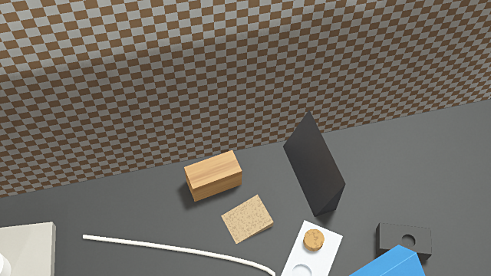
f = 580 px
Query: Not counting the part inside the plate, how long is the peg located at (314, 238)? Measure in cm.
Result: 1.2 centimetres.
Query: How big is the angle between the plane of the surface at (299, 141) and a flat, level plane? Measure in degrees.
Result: 69°.
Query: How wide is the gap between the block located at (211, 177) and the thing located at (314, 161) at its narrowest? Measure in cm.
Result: 7.1 centimetres.
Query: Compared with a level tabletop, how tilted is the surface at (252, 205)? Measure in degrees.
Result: 14°.
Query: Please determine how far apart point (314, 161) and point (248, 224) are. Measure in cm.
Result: 11.3 centimetres.
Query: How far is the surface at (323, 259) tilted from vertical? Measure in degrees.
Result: 90°.
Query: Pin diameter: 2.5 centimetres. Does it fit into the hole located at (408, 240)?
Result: No.
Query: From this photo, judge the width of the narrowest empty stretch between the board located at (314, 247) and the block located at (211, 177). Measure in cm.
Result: 9.5 centimetres.
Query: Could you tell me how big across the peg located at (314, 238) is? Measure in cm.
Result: 2.5 centimetres.
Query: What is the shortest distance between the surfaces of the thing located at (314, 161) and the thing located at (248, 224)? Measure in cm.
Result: 5.3 centimetres.
